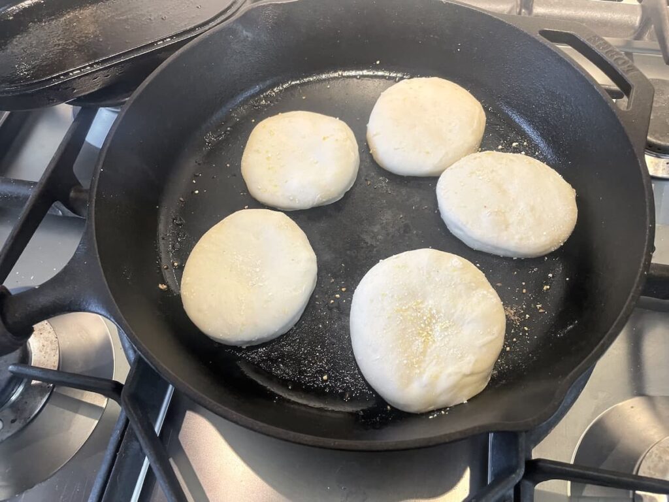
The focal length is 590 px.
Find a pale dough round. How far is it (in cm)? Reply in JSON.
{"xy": [425, 329], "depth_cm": 33.1}
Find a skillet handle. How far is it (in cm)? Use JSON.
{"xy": [606, 65], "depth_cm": 36.0}
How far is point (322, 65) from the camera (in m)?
0.449
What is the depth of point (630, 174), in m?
0.346
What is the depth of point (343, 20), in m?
0.430
